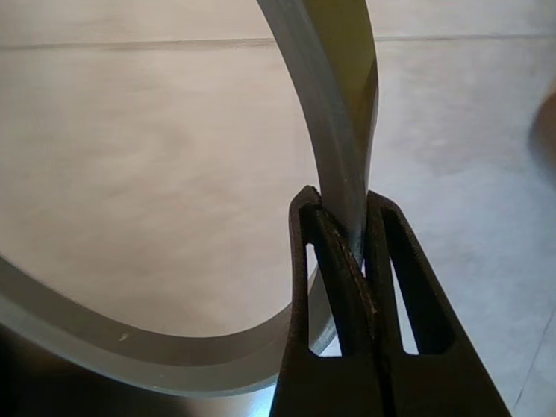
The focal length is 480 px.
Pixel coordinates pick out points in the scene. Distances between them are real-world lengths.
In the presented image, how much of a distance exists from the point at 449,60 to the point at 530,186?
16.6 centimetres

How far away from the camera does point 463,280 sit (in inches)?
21.40

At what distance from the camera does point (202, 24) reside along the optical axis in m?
0.39

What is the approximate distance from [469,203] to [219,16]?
298 mm

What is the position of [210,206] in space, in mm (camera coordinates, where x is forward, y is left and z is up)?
(494, 67, 2)

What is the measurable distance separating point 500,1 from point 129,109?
0.32m

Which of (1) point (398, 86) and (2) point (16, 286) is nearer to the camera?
(2) point (16, 286)

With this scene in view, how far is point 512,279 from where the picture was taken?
0.54 meters

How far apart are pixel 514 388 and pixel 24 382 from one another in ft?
2.15

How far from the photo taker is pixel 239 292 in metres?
0.56

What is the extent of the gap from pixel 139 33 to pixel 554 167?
0.35 metres

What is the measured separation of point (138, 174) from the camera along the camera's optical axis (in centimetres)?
47.4

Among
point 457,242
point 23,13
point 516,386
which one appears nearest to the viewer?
point 23,13

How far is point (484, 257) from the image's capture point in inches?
20.54

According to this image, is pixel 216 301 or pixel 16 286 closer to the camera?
pixel 16 286

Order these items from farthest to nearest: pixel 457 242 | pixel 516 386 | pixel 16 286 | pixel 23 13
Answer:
pixel 516 386 → pixel 457 242 → pixel 23 13 → pixel 16 286

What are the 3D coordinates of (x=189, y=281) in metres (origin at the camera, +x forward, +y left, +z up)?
(0.556, 0.100, -0.084)

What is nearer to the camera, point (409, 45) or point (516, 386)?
point (409, 45)

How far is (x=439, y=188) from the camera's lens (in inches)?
18.57

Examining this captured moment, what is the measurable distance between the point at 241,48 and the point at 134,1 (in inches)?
3.41

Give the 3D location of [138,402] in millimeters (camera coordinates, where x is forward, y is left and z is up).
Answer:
(644, 184, -259)

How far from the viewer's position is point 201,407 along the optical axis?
0.71 metres

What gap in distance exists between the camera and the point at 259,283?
0.55m
